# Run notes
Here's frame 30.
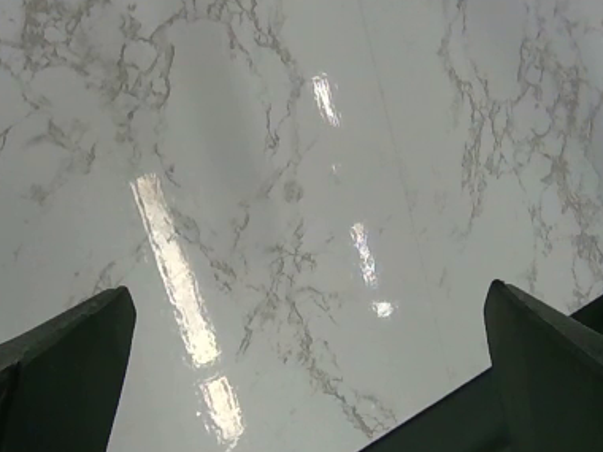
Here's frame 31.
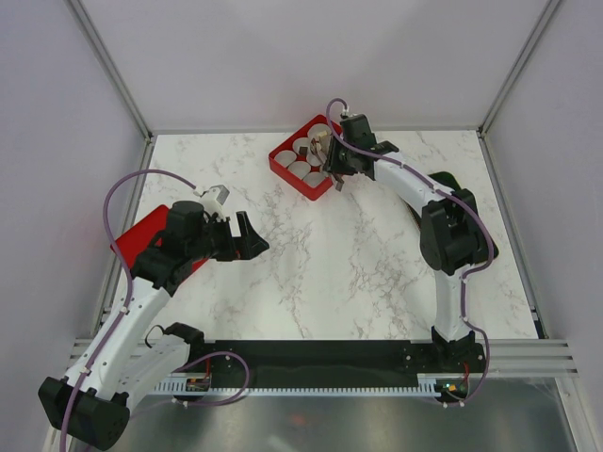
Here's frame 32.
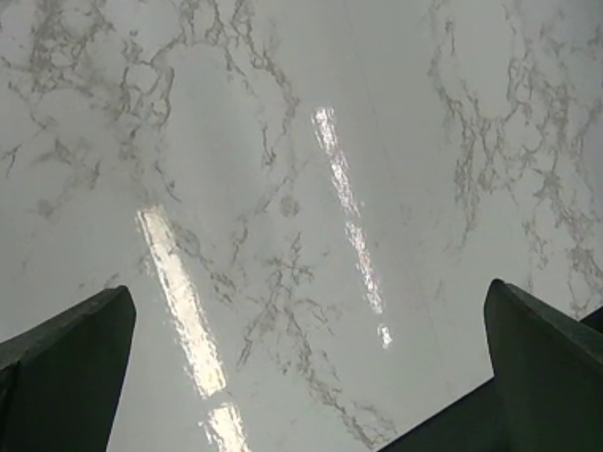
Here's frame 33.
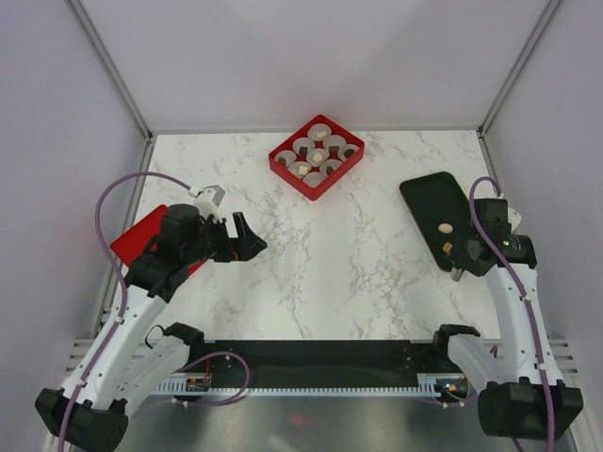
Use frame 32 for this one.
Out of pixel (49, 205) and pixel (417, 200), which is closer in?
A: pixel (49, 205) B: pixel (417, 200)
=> A
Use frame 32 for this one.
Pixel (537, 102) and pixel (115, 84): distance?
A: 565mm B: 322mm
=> B
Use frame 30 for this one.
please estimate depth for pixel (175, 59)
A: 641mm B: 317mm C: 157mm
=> B
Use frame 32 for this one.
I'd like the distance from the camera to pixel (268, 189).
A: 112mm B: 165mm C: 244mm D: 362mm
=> D
